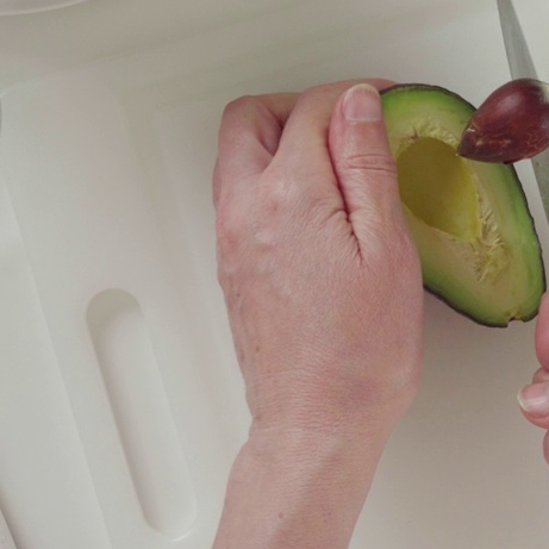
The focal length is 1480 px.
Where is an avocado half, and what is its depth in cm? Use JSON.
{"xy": [462, 210], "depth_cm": 59.4}
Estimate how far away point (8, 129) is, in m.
0.613
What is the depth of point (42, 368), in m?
0.621
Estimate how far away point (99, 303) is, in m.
0.619
